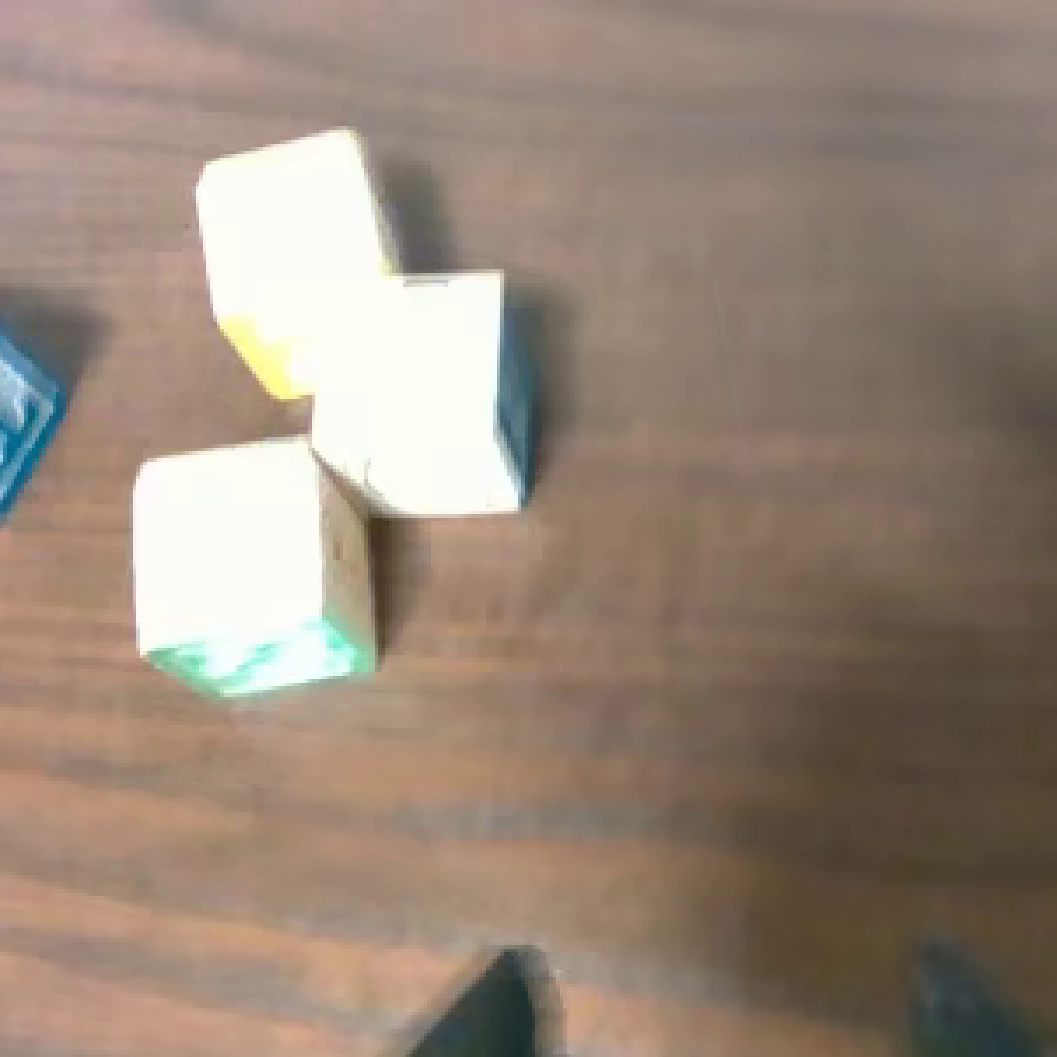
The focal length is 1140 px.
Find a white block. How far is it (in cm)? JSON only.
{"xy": [425, 397], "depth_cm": 18.7}
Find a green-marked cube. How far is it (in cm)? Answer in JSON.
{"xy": [257, 607], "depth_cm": 17.5}
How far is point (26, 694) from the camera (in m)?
0.20
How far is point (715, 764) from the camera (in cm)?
19.5
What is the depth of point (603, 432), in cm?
21.8
